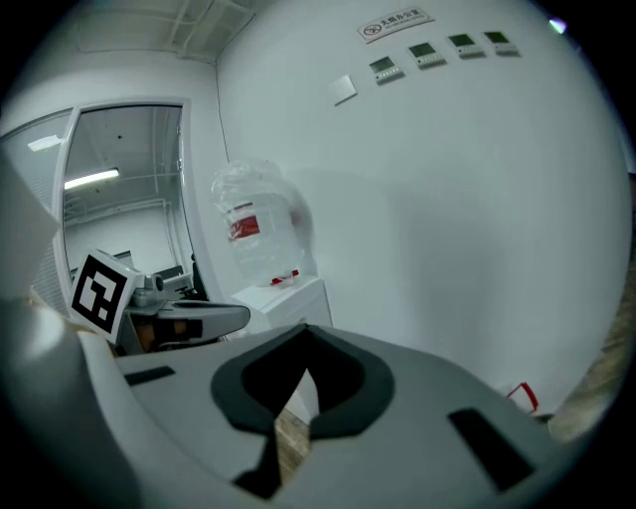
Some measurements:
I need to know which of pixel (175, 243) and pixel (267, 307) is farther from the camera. pixel (175, 243)
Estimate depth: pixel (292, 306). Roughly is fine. 0.46 metres
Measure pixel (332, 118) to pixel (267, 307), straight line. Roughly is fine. 0.62 metres
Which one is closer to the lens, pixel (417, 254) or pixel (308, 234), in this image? pixel (417, 254)
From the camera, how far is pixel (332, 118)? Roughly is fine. 0.38 metres
